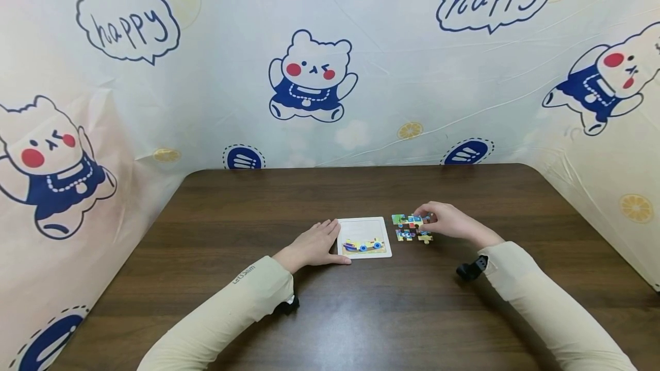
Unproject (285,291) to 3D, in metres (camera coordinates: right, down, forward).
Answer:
(-0.082, 0.179, 0.368)

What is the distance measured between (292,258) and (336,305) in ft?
0.41

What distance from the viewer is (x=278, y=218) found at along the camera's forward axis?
574 mm

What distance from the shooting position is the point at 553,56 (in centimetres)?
47.7

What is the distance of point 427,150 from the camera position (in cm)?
67.5

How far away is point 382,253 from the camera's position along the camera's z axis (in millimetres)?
495

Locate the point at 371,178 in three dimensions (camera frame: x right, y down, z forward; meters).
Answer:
(0.094, -0.019, 0.697)

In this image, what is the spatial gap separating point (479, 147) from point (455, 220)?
357 millimetres

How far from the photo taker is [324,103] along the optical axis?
22.04 inches

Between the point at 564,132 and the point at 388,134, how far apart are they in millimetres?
423

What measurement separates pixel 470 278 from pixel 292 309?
0.31 meters

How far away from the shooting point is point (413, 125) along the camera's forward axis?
603 millimetres

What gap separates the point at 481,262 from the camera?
387 millimetres

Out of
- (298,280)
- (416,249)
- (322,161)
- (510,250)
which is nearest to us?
(510,250)

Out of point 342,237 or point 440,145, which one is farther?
point 440,145

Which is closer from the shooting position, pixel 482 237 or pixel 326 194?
pixel 482 237

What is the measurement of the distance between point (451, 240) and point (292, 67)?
52.3cm

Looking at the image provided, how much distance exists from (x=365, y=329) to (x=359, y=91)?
511 millimetres

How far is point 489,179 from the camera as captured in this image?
68.6cm

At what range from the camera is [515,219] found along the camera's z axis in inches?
22.10

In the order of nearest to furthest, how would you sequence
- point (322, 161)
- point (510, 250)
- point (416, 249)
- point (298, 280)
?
point (510, 250) → point (298, 280) → point (416, 249) → point (322, 161)

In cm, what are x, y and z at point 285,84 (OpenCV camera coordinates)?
(-11.5, -23.8, 51.8)

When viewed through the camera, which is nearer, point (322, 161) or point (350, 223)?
point (350, 223)
